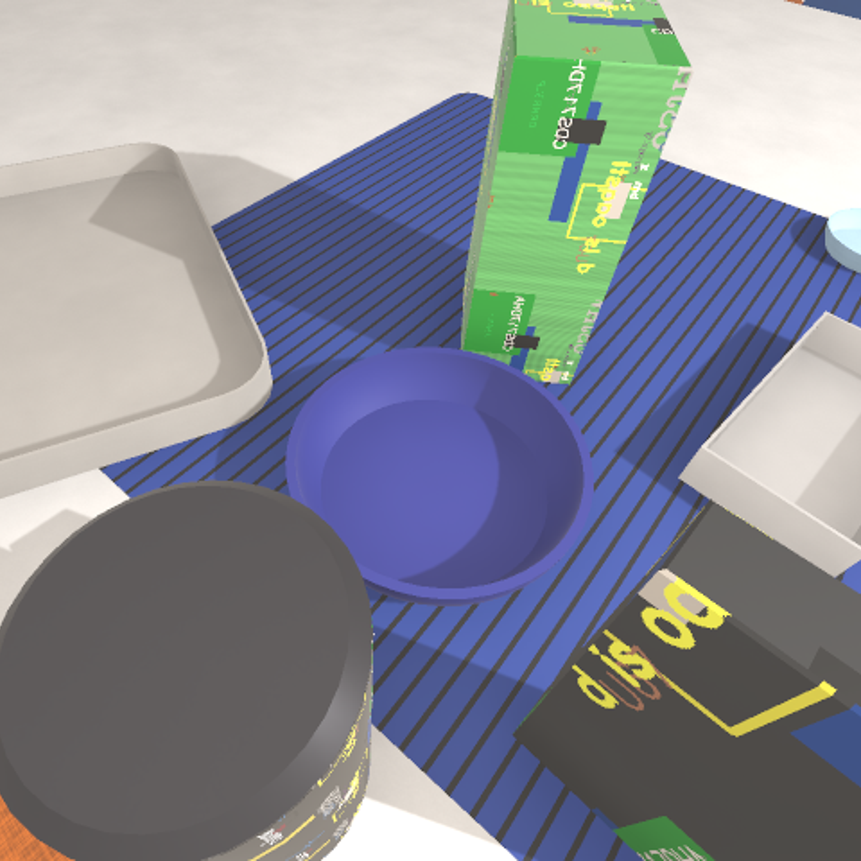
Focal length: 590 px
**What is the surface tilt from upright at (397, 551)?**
90°

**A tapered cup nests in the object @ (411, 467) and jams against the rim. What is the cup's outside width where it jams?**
11.8 cm

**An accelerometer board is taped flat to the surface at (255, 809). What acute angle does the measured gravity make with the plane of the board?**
45°

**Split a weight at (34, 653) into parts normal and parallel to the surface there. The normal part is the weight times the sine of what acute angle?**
90°

